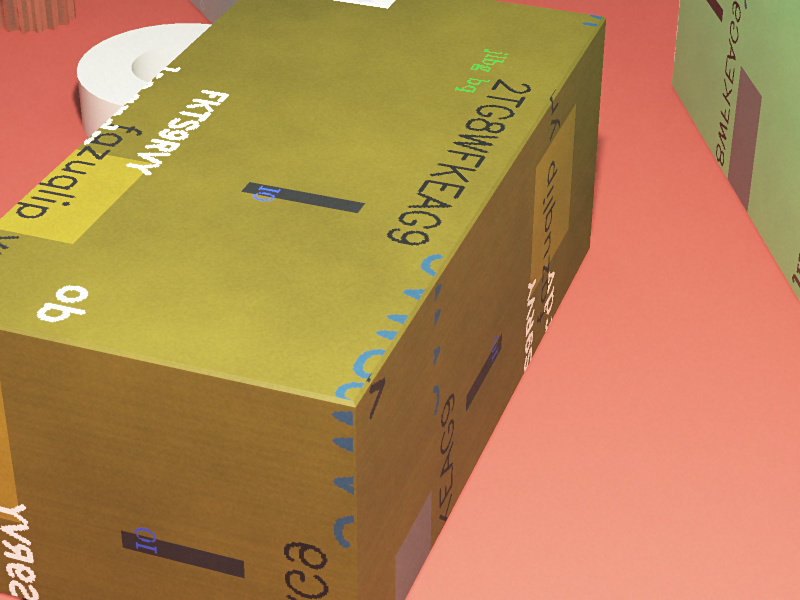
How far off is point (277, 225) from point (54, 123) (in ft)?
0.75

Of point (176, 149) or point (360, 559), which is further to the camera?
point (176, 149)

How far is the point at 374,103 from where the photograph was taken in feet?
1.48

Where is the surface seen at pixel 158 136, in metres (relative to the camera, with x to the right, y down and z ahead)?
(-0.059, -0.040, 0.435)

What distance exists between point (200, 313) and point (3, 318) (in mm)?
40

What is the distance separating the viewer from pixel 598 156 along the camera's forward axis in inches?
23.14

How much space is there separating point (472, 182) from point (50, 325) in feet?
0.35

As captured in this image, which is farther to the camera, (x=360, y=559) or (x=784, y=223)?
(x=784, y=223)

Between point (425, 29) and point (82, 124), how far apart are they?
16.5cm

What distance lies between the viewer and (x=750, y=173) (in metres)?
0.55

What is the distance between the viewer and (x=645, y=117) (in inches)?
24.08

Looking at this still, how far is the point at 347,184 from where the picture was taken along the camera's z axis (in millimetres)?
415

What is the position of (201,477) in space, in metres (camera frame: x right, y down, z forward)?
(-0.041, 0.037, 0.368)

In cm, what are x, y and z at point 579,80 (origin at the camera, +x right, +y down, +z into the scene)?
(4.8, -5.9, 47.9)

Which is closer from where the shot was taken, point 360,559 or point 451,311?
point 360,559

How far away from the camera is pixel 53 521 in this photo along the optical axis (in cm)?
39.0

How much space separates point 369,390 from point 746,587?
4.60 inches

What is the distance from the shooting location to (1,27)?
67.2 centimetres

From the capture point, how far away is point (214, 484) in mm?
367

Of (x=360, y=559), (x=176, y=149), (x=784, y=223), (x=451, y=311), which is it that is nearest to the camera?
(x=360, y=559)

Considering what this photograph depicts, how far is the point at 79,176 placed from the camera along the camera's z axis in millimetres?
418

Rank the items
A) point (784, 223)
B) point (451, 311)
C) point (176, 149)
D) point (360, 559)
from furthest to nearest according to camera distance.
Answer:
1. point (784, 223)
2. point (176, 149)
3. point (451, 311)
4. point (360, 559)

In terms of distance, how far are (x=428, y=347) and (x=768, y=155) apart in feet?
0.61
